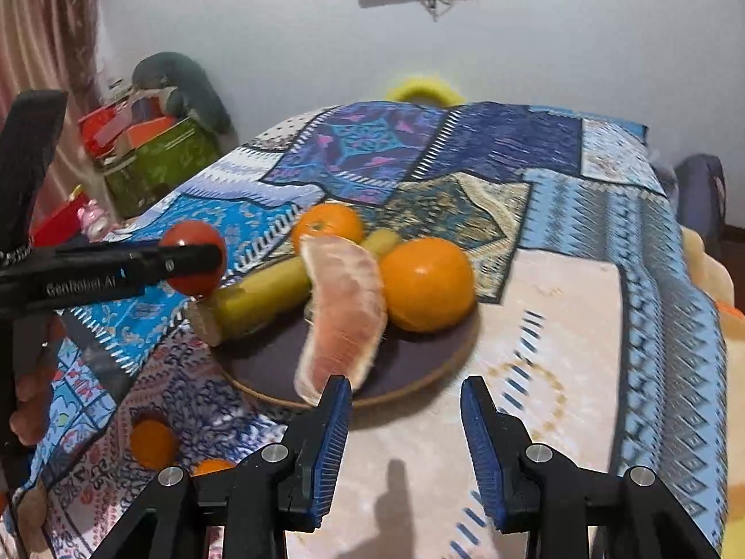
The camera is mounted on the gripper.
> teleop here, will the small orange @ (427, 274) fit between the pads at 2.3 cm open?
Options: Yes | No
No
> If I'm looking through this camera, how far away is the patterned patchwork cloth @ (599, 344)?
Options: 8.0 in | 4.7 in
8.0 in
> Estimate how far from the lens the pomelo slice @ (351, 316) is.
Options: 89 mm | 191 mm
191 mm
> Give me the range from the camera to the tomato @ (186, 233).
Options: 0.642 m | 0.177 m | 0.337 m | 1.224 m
0.177 m
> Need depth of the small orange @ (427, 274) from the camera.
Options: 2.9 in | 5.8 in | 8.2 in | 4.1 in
8.2 in
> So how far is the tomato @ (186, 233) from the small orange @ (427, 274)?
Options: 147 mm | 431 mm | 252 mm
147 mm
